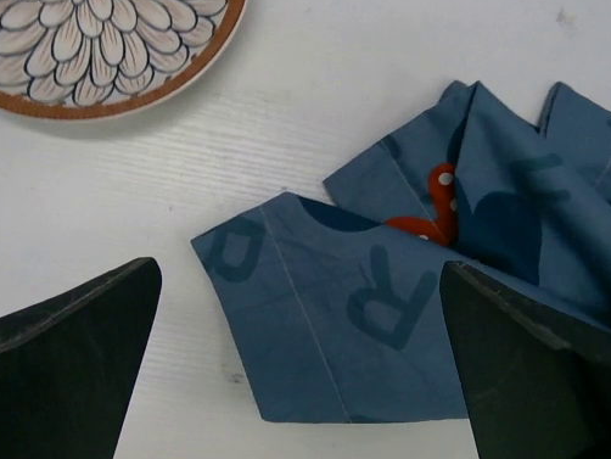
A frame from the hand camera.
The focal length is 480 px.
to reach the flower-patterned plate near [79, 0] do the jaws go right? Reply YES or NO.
NO.

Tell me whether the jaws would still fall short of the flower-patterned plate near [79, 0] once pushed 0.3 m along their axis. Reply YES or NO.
NO.

